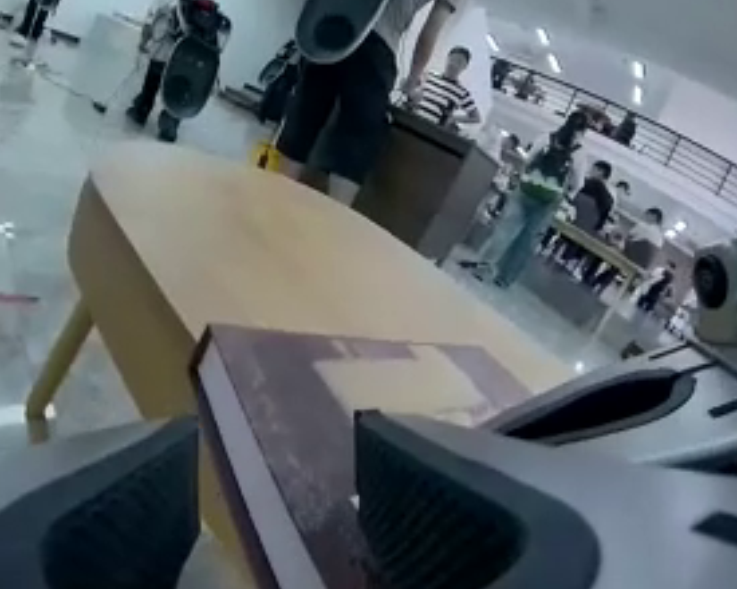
How far away from the viewer does point x=330, y=413 sit? -> 17.5cm
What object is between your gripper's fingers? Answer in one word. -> Book
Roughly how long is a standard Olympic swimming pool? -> 50 metres
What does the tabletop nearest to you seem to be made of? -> It seems to be made of light-coloured wood.
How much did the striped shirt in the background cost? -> Can't tell from the photo.
which of point x=76, y=405 and point x=325, y=301 does the camera see from farther away -> point x=76, y=405
am i right that point x=124, y=52 is further from camera than the table at x=231, y=231 -> yep
